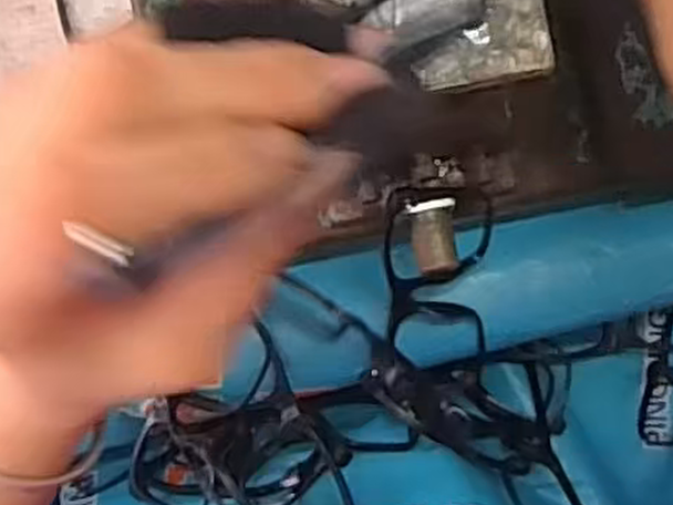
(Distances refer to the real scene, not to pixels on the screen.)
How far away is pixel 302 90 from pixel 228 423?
13.81 inches

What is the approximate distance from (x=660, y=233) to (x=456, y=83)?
0.211m

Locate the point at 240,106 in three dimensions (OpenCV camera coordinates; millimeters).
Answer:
(-18, -28, 168)

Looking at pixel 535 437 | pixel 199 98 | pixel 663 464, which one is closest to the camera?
pixel 199 98

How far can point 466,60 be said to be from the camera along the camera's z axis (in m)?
0.276

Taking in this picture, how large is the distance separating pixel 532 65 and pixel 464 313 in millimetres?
193

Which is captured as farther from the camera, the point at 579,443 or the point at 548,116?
the point at 579,443

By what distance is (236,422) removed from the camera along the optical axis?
0.496 m

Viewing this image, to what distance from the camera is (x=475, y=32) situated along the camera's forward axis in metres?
0.277

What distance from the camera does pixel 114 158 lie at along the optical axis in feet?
0.514

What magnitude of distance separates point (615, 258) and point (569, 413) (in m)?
0.145

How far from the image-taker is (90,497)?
1.805ft

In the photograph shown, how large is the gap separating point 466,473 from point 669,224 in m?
0.168

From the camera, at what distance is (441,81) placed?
277mm

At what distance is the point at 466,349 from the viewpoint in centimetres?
44.9

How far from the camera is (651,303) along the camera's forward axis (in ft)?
1.481

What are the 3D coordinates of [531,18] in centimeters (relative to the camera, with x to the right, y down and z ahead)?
(6.1, -7.3, 27.5)

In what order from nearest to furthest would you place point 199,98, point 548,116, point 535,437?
point 199,98
point 548,116
point 535,437

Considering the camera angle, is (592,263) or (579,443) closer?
(592,263)

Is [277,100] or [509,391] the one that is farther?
[509,391]

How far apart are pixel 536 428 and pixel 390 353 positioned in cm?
13.2

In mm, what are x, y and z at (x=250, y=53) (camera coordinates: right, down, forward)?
(-17, -39, 173)

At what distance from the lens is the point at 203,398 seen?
46.1 cm
